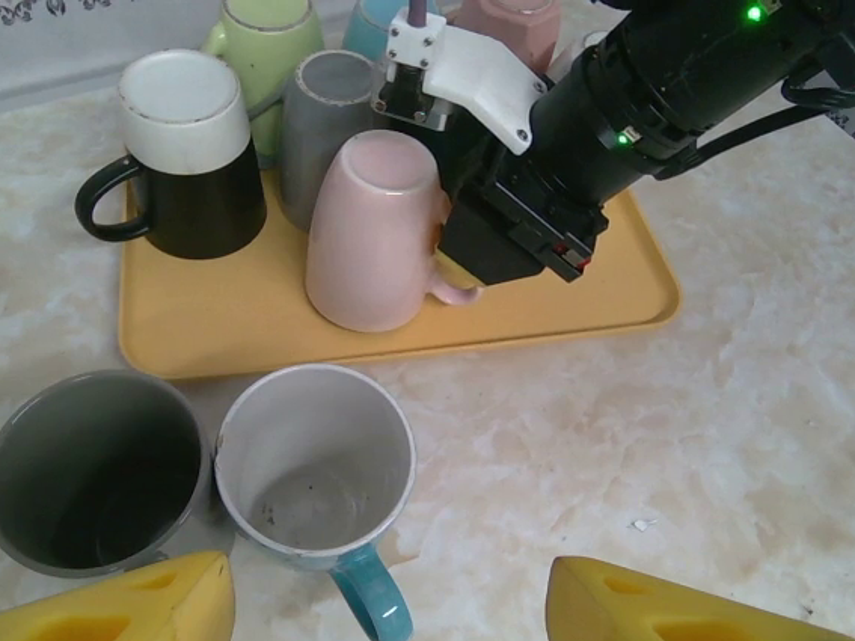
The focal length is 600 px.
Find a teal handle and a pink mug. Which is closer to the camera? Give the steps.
Teal handle: pixel (364, 581), depth: about 23.6 cm
Pink mug: pixel (382, 204), depth: about 30.9 cm
Depths: 23.6 < 30.9
Answer: teal handle
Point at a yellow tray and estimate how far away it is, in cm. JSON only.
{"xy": [234, 315], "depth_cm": 38.4}
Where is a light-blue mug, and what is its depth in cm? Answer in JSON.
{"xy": [368, 29], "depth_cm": 38.2}
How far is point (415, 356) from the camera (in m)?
0.387
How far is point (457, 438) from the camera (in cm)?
36.3
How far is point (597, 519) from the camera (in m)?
0.348
